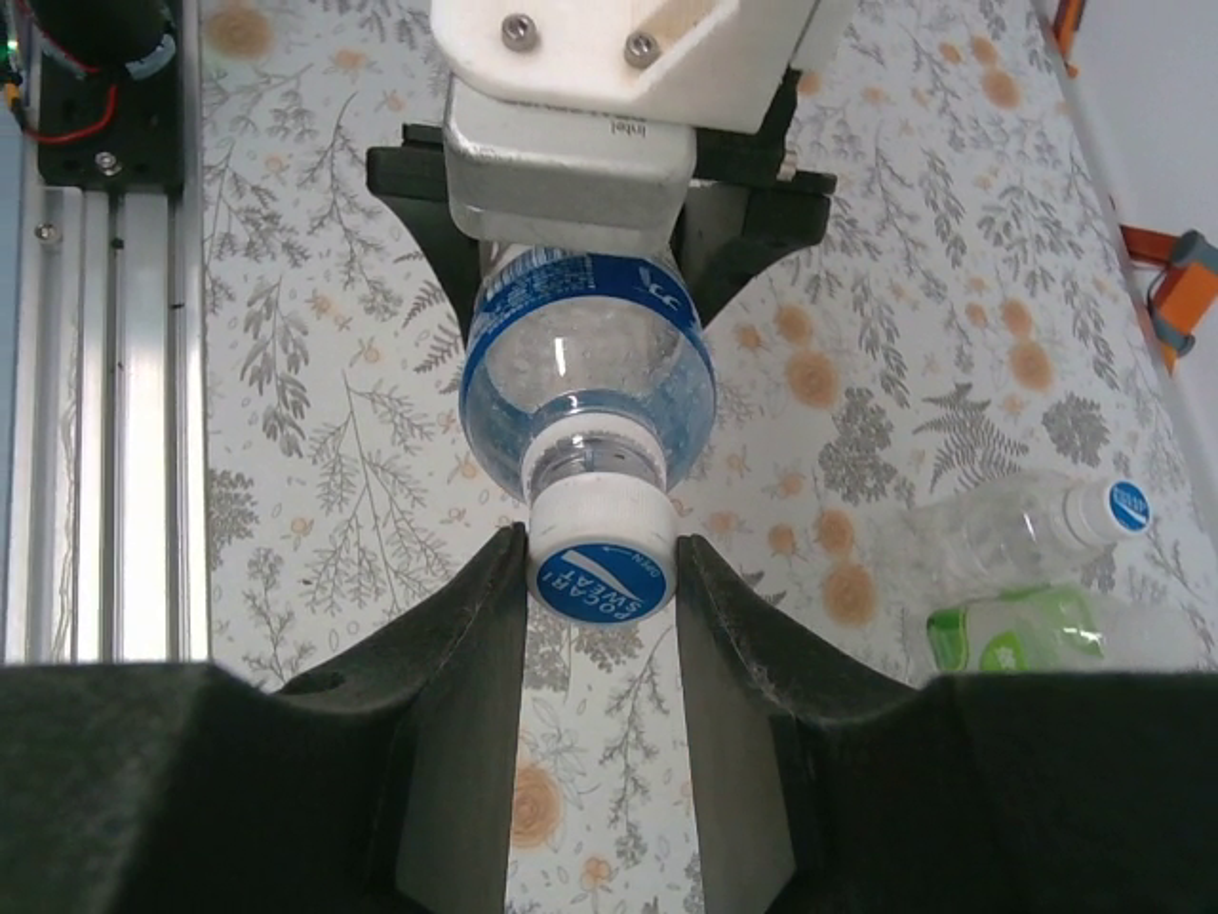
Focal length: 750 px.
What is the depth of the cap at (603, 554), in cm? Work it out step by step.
Actual size ~ 2.9 cm
Endpoints: (603, 473), (603, 623)
Apparent size = 623 - 473 = 150 px
Depth = focal length * actual size / apparent size = 750 * 2.9 / 150 = 14.5 cm
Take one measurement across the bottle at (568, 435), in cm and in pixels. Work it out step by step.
Actual size ~ 5.9 cm
Endpoints: (465, 427), (702, 446)
Apparent size = sqrt((702 - 465)**2 + (446 - 427)**2) = 238 px
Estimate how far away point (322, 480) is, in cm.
41.4
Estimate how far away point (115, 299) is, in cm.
41.4
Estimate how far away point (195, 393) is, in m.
0.409
